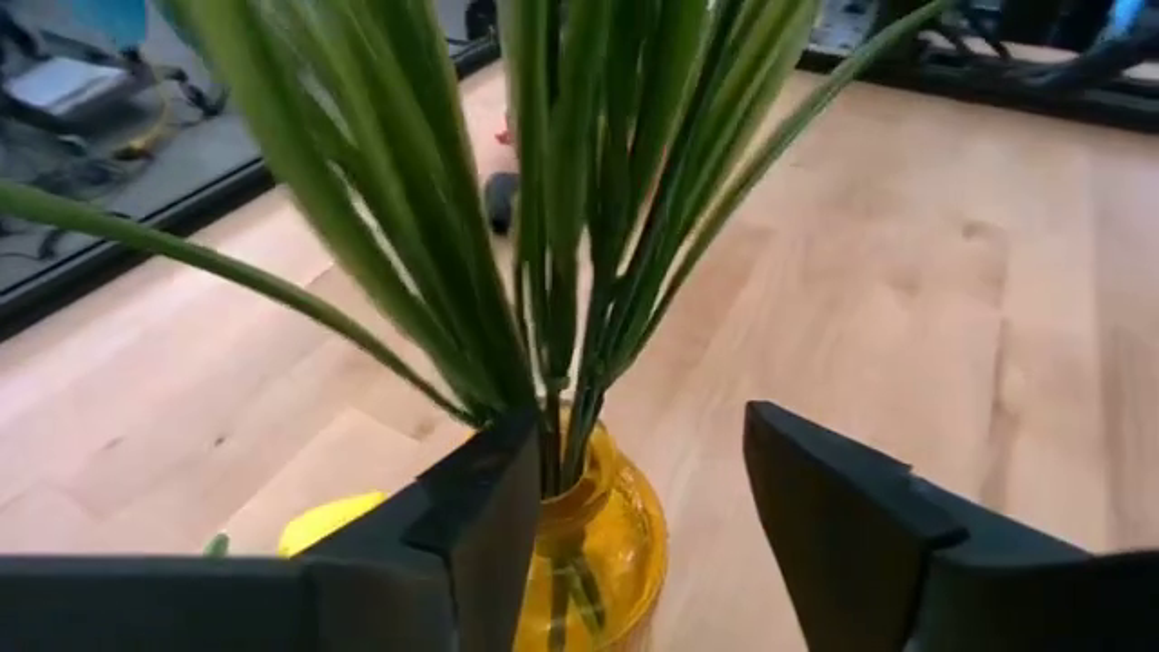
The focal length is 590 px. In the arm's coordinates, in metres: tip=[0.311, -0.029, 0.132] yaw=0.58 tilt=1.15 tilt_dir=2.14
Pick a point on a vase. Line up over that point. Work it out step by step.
Vase: at (598, 571)
Spot straight below the gripper: (623, 529)
Offset right in the picture ≈ -0.006 m
Offset up in the picture ≈ -0.007 m
Picture right, in the arm's axes = (cos(yaw), sin(yaw)) = (cos(0.58), sin(0.58)) = (0.836, 0.548)
Picture up, in the arm's axes = (-sin(yaw), cos(yaw)) = (-0.548, 0.836)
Move = offset right × picture right + offset up × picture up = -0.006 × (0.836, 0.548) + (-0.007) × (-0.548, 0.836) = (-0.001, -0.009) m
Goal = tip + move = (0.311, -0.029) + (-0.001, -0.009) = (0.310, -0.038) m
Length of the move = √((-0.001)² + (-0.009)²) = 0.009 m
Lined up to begin with (within 0.02 m)? 0.009 < 0.02, so yes
